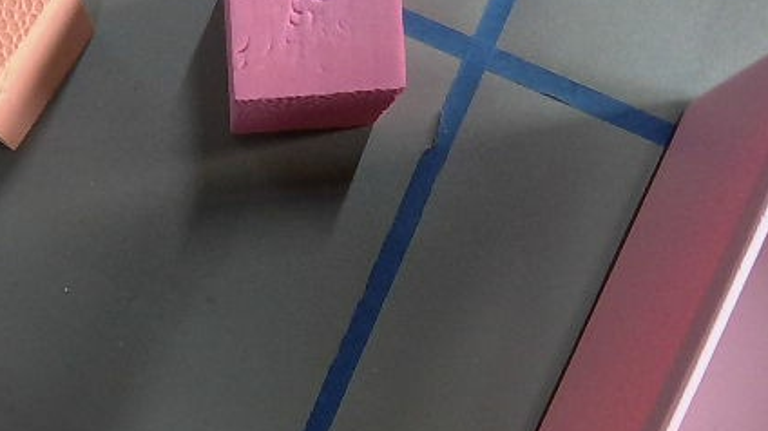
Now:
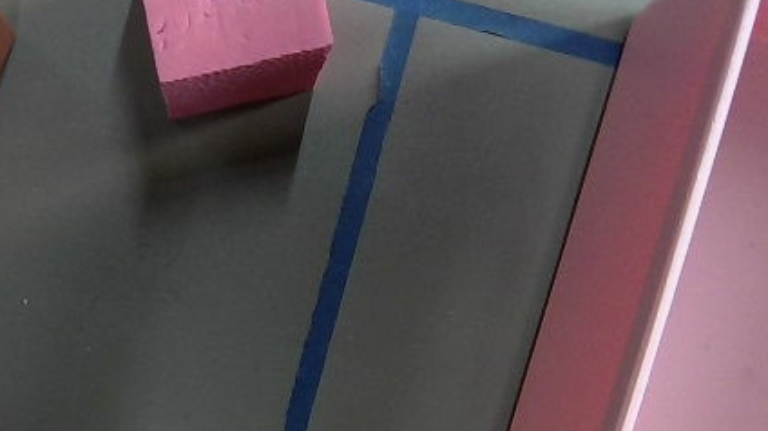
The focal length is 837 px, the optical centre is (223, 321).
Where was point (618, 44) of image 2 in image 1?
[671, 125]
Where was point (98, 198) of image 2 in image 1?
[151, 199]
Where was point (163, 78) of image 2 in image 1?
[238, 96]
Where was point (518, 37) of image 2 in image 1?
[577, 104]
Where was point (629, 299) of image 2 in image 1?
[656, 372]
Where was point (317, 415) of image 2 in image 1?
out of view
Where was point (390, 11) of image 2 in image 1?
[457, 62]
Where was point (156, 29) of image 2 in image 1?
[239, 48]
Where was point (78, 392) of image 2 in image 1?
[104, 384]
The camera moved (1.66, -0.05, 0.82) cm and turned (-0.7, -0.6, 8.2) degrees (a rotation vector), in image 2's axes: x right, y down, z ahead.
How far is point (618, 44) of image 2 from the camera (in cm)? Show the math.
Same point in image 1: (671, 125)
Lens distortion: small
With the camera's turn undone = (671, 125) rotated by (0.7, 0.6, -8.2) degrees = (650, 50)
Shift in x = 650 - 618 = 32 px
Pixels from centre = 650 - 223 = 427 px
Depth = (focal length * move right - pixels from centre * move ahead) / shift = (837 * 1.66 - 427 * 0.82) / 32 = (1389.42 - 350.14) / 32 = 1039.28 / 32 = 32.5 cm
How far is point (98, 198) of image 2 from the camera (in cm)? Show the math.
Same point in image 1: (151, 199)
Lens distortion: small
With the camera's turn undone = (151, 199) rotated by (0.7, 0.6, -8.2) degrees = (142, 200)
Shift in x = 142 - 98 = 44 px
Pixels from centre = 142 - 223 = -81 px
Depth = (focal length * move right - pixels from centre * move ahead) / shift = (837 * 1.66 - (-81) * 0.82) / 44 = (1389.42 - (-66.42)) / 44 = 1455.84 / 44 = 33.1 cm
